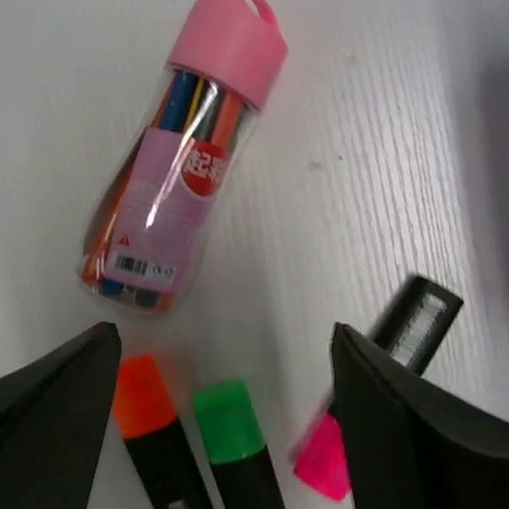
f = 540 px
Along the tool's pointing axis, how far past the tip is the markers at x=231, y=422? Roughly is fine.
Around 2 cm.
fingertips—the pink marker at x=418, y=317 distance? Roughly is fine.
Around 11 cm.
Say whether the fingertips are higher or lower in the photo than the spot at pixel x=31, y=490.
Higher.
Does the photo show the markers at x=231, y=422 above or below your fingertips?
Below.
